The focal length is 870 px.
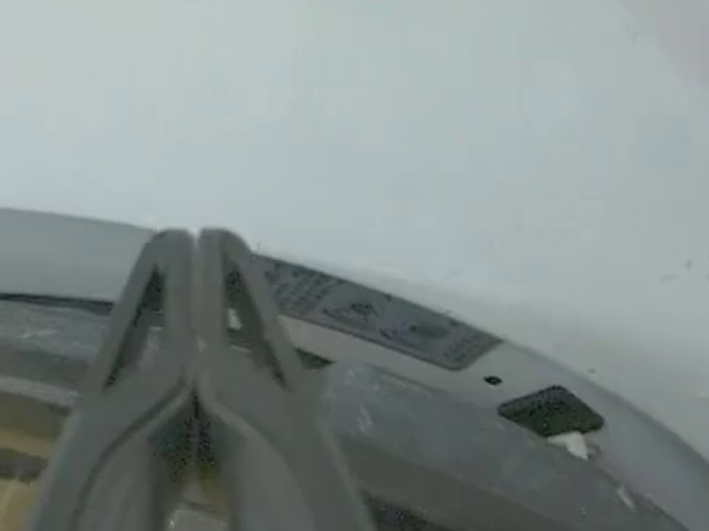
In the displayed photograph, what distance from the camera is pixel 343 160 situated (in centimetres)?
18.1

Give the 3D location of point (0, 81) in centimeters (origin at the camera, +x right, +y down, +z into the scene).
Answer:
(-7.5, -4.0, 17.4)

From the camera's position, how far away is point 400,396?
197mm

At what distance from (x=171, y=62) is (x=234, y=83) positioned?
13 millimetres

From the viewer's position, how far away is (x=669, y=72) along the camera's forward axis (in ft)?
0.530

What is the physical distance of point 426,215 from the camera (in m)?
0.192

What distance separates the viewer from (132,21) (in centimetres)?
15.9

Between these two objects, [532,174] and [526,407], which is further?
[526,407]

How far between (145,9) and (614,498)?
0.497 feet

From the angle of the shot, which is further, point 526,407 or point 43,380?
point 526,407

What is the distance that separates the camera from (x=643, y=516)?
0.218 meters

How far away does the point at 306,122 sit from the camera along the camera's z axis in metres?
0.175

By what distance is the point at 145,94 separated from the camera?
0.565 feet

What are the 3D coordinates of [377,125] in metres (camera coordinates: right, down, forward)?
(0.004, -0.028, 0.174)

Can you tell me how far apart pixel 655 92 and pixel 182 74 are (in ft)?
0.285

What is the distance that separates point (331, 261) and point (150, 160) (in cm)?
4.9

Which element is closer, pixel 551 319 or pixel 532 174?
pixel 532 174

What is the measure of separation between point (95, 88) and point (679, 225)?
0.122 metres

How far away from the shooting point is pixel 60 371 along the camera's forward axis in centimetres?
17.2

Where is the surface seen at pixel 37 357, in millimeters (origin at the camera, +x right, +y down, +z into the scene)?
(-66, 19, 174)
